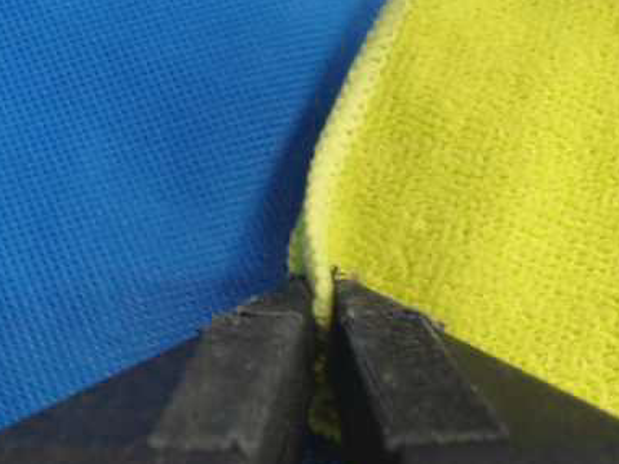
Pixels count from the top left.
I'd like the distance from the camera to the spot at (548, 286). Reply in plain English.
It's about 16.7 centimeters away.
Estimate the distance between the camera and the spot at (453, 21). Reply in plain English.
Maybe 18.3 centimeters.
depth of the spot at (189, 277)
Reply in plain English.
I'd estimate 15.6 centimeters.
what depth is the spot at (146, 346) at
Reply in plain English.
About 15.1 centimeters from the camera.
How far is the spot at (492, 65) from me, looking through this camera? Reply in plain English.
The depth is 18.0 centimeters.
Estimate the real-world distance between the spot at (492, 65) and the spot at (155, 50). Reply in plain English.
5.8 centimeters
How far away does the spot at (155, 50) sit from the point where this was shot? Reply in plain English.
17.0 centimeters or so.
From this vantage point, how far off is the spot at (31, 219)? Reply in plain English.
It's roughly 15.7 centimeters from the lens.
